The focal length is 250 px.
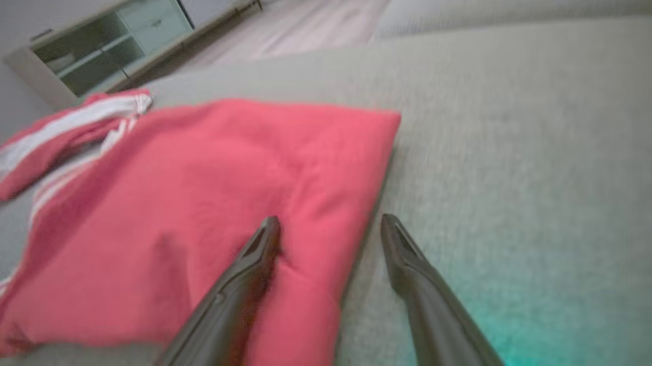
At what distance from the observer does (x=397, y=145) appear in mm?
131

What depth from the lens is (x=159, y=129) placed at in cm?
15.6

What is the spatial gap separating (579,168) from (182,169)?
17.4 cm

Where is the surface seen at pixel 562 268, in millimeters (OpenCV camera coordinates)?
(75, 21, 78)

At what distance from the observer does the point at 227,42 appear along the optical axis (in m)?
1.994

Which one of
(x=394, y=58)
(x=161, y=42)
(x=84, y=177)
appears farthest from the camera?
(x=161, y=42)

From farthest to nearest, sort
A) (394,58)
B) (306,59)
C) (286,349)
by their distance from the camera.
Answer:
1. (306,59)
2. (394,58)
3. (286,349)

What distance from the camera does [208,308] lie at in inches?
2.69

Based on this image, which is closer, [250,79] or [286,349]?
[286,349]

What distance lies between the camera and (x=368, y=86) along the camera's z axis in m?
0.178

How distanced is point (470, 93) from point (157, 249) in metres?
0.178

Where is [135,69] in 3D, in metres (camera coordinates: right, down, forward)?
(-1.259, -0.883, 1.607)

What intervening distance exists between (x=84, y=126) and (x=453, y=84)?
35.9cm

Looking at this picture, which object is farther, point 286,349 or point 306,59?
point 306,59

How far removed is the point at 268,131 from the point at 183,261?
0.073 metres

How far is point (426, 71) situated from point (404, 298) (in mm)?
160

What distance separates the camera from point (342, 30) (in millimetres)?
1458

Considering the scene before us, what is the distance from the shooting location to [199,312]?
6.7 centimetres

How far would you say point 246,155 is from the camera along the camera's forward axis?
126 millimetres

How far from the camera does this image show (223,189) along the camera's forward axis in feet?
0.378

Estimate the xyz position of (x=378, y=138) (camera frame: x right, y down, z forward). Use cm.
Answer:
(2.3, -3.0, 11.5)

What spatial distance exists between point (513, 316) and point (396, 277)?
1.42 inches
